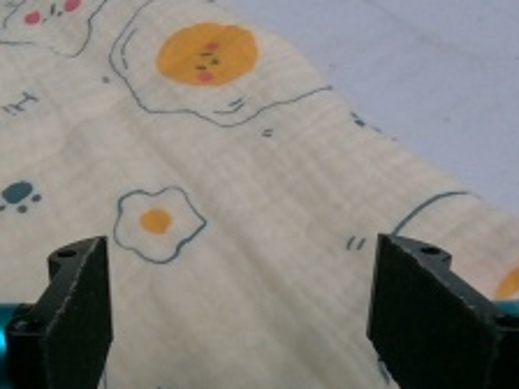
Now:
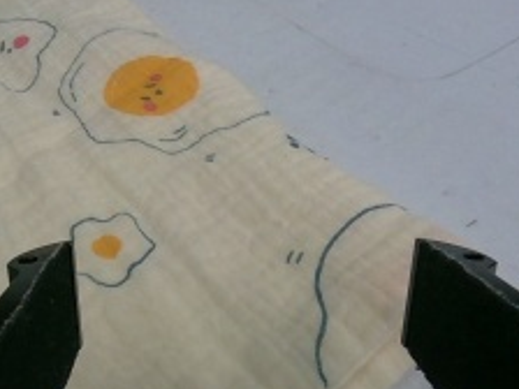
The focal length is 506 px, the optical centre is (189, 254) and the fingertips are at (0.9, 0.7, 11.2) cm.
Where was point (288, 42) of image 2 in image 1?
[353, 14]
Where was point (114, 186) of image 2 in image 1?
[165, 158]
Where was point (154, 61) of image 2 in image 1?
[210, 29]
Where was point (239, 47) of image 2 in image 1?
[301, 17]
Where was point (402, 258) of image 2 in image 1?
[476, 250]
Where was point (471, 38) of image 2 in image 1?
out of view
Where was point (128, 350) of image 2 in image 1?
[175, 331]
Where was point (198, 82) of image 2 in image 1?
[256, 52]
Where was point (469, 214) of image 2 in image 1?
out of view
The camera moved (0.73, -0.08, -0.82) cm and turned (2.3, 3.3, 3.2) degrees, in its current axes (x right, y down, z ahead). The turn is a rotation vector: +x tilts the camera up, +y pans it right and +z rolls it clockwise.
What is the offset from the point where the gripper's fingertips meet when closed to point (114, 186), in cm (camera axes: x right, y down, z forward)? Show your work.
Match in image 1: (165, 158)
Lens distortion: small
Corrected for the turn = (165, 158) rotated by (-2.3, -3.3, -3.2) degrees = (131, 181)
Parallax in x = 131 − 114 = 17 px
Pixels from centre = 131 − 189 = -58 px
Depth = (focal length × move right − pixels from centre × move ahead) / parallax = (506 × 0.73 − (-58) × (-0.82)) / 17 = (369.38 − 47.56) / 17 = 321.82 / 17 = 18.9 cm
Right of the camera = (x − centre x) × depth / focal length = (114 − 189) × 18.9 / 506 = -2.8 cm
Down from the camera = (y − centre y) × depth / focal length = (186 − 254) × 18.9 / 506 = -2.5 cm
From the fingertips = (right, down, depth) − fingertips = (-2.8, -2.5, 18.9) − (0.9, 0.7, 11.2) = (-3.7, -3.2, 7.7) cm
Is that point where the fingertips would close? no
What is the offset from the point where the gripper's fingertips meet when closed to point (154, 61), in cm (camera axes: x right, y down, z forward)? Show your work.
Match in image 1: (210, 29)
Lens distortion: small, but the parallax is too slight for a reliable depth
Depth ≈ 21.7 cm
Right of the camera = (x − centre x) × depth / focal length = (154 − 189) × 21.7 / 506 = -1.5 cm
Down from the camera = (y − centre y) × depth / focal length = (61 − 254) × 21.7 / 506 = -8.3 cm
From the fingertips = (right, down, depth) − fingertips = (-1.5, -8.3, 21.7) − (0.9, 0.7, 11.2) = (-2.4, -9.0, 10.5) cm
Is that point where the fingertips would close? no
